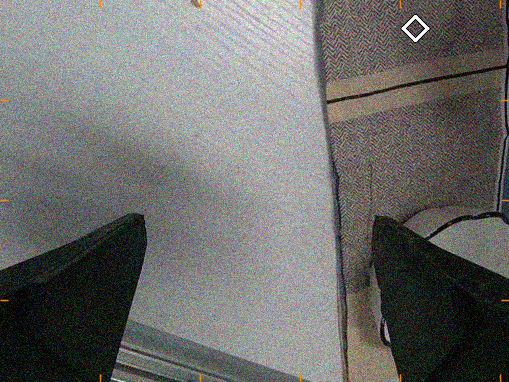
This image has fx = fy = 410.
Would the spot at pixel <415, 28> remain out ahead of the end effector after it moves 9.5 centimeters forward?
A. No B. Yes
B.
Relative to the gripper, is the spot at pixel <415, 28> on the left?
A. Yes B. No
B.
